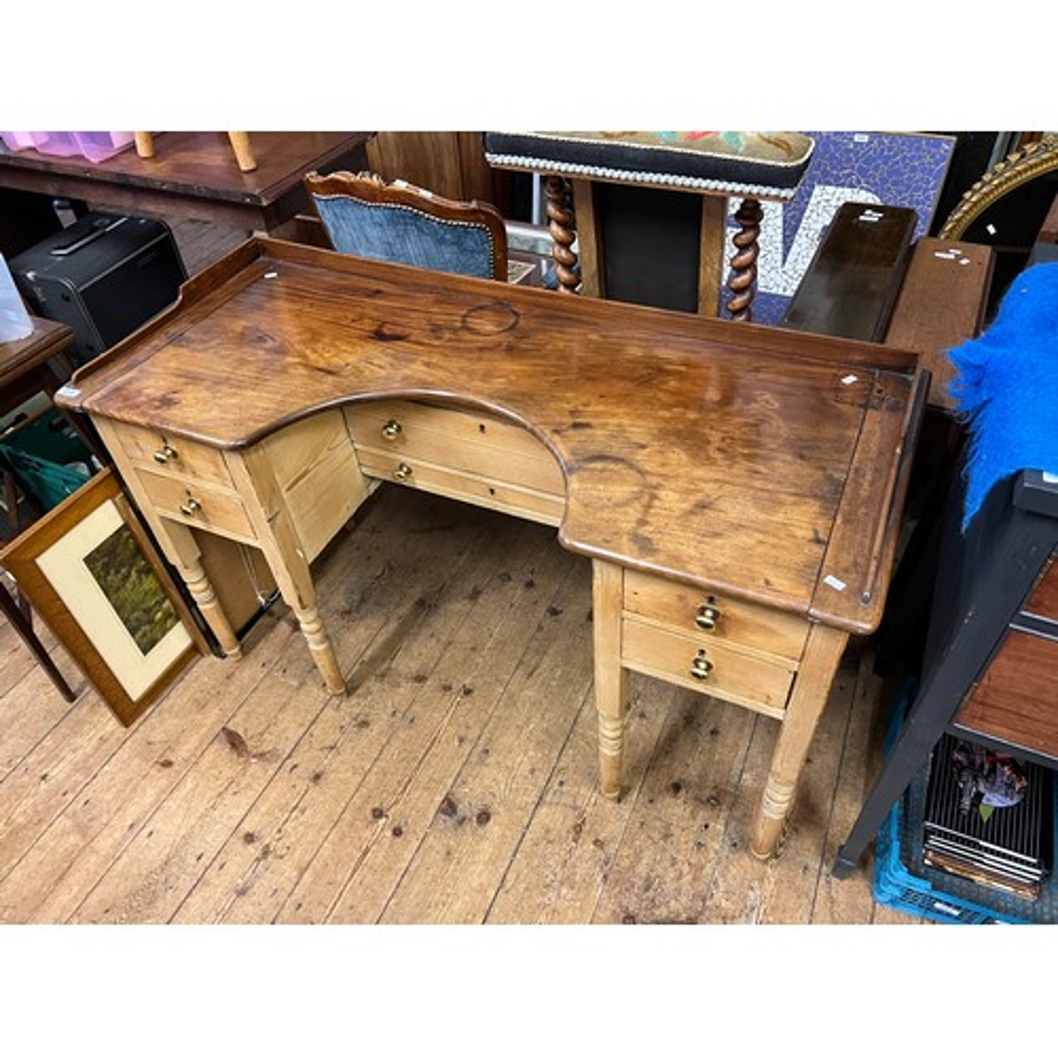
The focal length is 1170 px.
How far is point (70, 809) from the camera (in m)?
2.553
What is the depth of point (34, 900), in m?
2.403
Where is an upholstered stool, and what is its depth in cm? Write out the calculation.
Pixel: (650, 212)
Endpoints: (489, 161), (786, 199)
Size in pixels = √((786 − 489)² + (199 − 161)²) = 299 px
True size ≈ 59.5 cm
Depth = focal length × true size ÷ size in pixels = 1170 × 59.5 ÷ 299 = 232.8 cm
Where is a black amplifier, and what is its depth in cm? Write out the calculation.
Pixel: (102, 278)
Endpoints: (24, 297), (180, 259)
Size in pixels = √((180 − 24)² + (297 − 259)²) = 161 px
True size ≈ 46.5 cm
Depth = focal length × true size ÷ size in pixels = 1170 × 46.5 ÷ 161 = 337.9 cm
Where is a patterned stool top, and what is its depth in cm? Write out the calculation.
Pixel: (663, 157)
Endpoints: (485, 149), (807, 166)
Size in pixels = √((807 − 485)² + (166 − 149)²) = 322 px
True size ≈ 58.9 cm
Depth = focal length × true size ÷ size in pixels = 1170 × 58.9 ÷ 322 = 214.0 cm
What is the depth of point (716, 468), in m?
2.015
